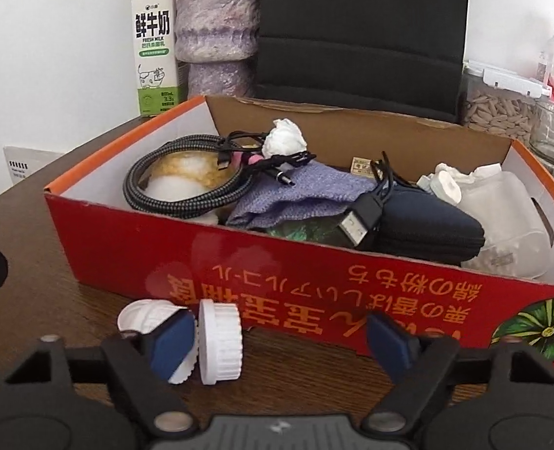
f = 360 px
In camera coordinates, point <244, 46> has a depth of 445 millimetres.
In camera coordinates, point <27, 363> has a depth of 68 millimetres.
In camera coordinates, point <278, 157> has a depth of 218 millimetres.
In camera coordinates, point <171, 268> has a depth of 180 millimetres.
